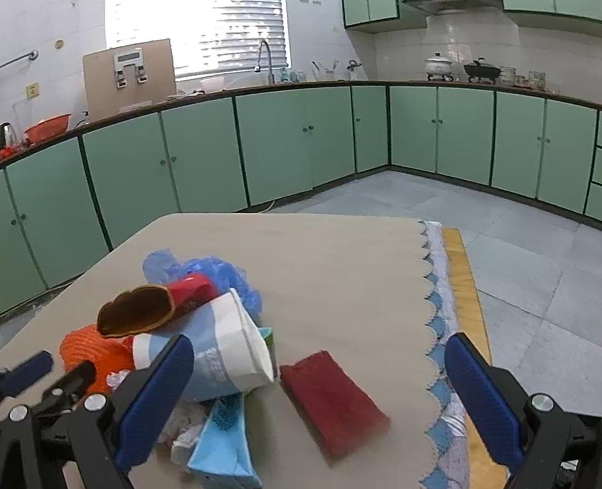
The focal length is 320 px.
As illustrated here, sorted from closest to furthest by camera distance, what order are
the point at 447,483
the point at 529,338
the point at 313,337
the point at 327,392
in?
the point at 447,483, the point at 327,392, the point at 313,337, the point at 529,338

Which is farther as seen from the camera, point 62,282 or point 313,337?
point 62,282

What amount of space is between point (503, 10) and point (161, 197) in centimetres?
246.6

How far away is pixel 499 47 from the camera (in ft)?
5.79

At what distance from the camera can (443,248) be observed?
0.38 metres

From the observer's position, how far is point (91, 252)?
140.1 cm

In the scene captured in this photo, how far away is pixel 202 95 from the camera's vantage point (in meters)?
1.51

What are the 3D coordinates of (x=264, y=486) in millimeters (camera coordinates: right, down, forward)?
(-26, 153, 156)

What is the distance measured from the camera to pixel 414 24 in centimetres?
214.8

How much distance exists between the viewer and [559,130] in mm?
1330

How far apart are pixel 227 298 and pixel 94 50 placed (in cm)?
218.0

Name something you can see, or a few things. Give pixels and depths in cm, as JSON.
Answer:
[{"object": "cup", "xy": [221, 347], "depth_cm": 15.6}, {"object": "dark red wrapper", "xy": [334, 403], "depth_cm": 19.7}]

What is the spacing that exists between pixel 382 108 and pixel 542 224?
152.6cm

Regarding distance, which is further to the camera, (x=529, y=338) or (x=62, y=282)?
(x=62, y=282)

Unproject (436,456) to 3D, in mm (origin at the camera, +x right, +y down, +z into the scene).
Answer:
(85, 137, 155)

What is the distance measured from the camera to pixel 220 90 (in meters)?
1.59

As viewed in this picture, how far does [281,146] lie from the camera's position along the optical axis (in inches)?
74.88

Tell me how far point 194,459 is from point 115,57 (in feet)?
6.27
